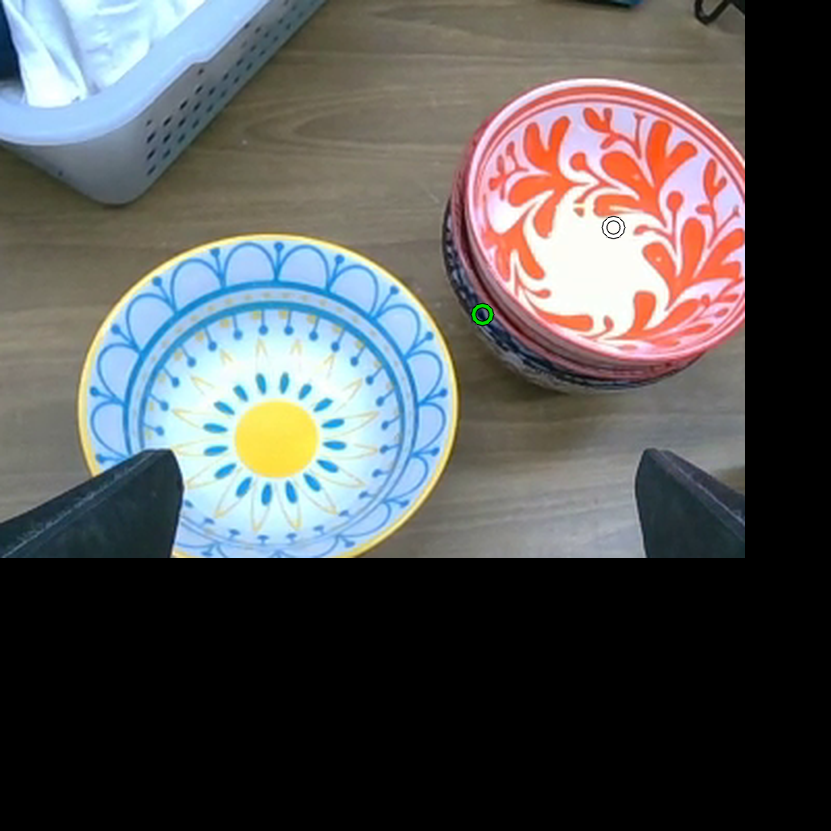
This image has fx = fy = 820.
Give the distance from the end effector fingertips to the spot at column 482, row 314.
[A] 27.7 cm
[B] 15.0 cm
[B]
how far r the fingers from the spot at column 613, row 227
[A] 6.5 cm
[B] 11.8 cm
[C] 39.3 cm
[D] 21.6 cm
[D]
